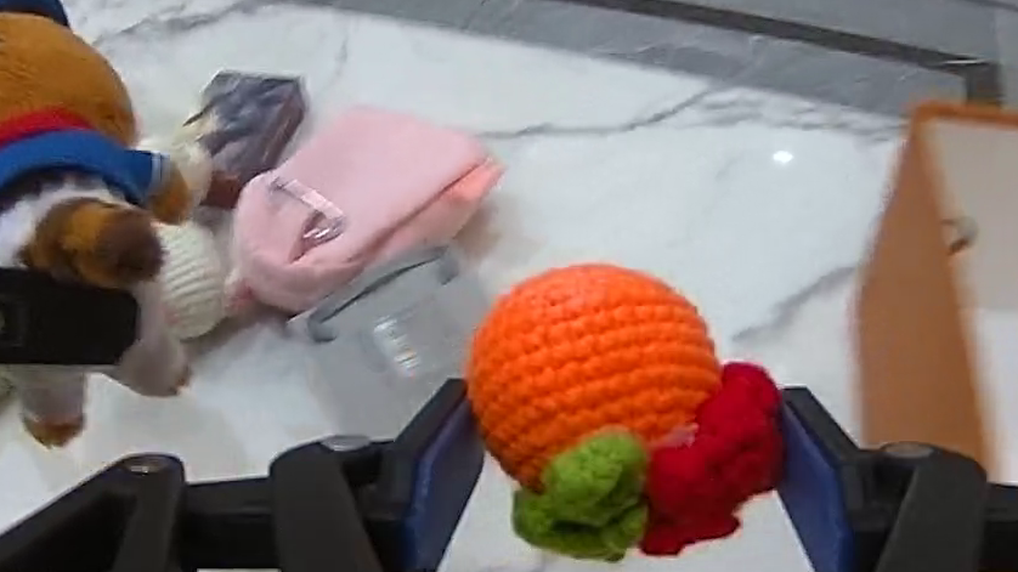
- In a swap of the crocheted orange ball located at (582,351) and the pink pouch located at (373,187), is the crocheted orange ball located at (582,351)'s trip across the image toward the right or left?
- left
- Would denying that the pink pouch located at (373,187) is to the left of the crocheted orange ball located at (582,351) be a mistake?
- yes
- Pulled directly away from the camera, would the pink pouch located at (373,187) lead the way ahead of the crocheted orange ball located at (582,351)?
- yes
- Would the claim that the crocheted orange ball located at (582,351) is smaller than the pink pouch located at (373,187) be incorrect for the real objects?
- no
